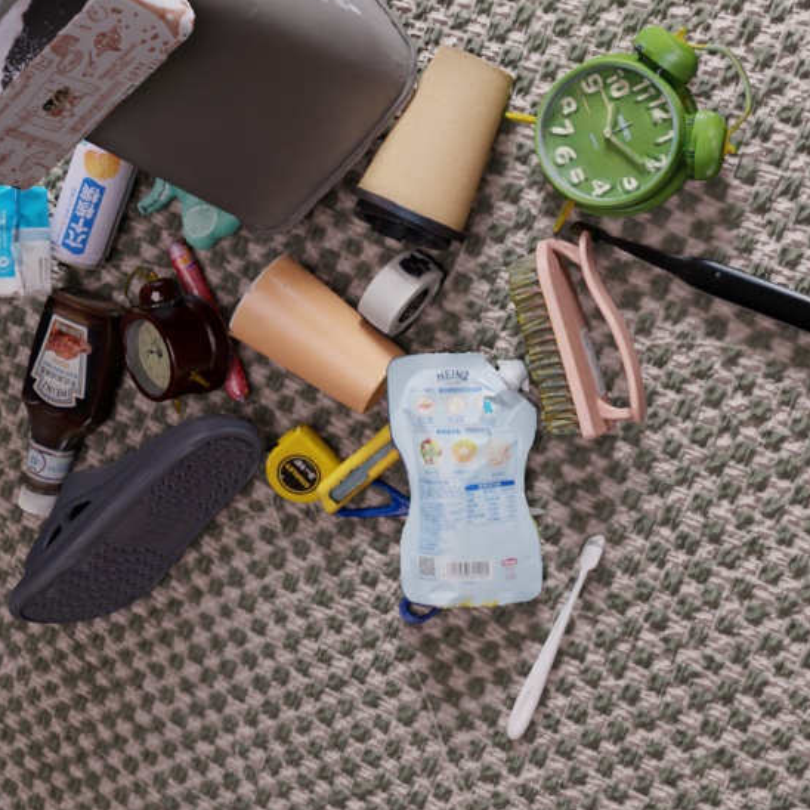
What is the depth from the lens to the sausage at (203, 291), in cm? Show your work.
Edge pixels: (175, 238), (244, 400)
Physical size across the view ≈ 14.4 cm
Apparent size = √((244 − 175)² + (400 − 238)²) = 176 px
Focal length ≈ 1360 px
Distance = focal length × physical size / apparent size = 1360 × 14.4 / 176 = 111.3 cm
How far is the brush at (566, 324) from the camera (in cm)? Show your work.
Edge pixels: (550, 238), (602, 435)
Physical size across the view ≈ 14.6 cm
Apparent size = √((602 − 550)² + (435 − 238)²) = 204 px
Distance = focal length × physical size / apparent size = 1360 × 14.6 / 204 = 97.3 cm
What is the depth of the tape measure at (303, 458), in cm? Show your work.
Edge pixels: (317, 432), (279, 496)
Physical size across the view ≈ 5.9 cm
Apparent size = √((317 − 279)² + (496 − 432)²) = 74 px
Distance = focal length × physical size / apparent size = 1360 × 5.9 / 74 = 108.4 cm
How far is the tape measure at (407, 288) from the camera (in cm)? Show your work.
Edge pixels: (430, 253), (374, 327)
Physical size across the view ≈ 6.9 cm
Apparent size = √((430 − 374)² + (327 − 253)²) = 93 px
Distance = focal length × physical size / apparent size = 1360 × 6.9 / 93 = 100.9 cm
